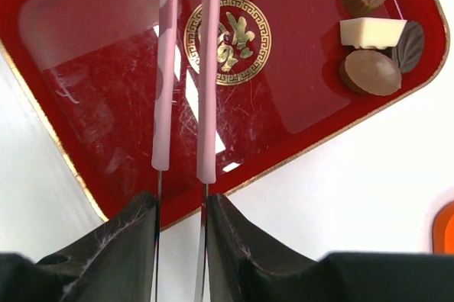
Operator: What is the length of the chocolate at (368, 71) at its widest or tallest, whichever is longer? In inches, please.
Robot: 1.5 in.
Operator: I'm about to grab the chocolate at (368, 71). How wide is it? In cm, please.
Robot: 2.5 cm.
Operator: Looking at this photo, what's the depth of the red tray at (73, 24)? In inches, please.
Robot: 7.8 in.
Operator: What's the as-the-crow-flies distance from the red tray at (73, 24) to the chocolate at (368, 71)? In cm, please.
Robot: 18.1 cm.
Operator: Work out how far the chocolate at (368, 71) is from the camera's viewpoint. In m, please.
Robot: 0.199 m.
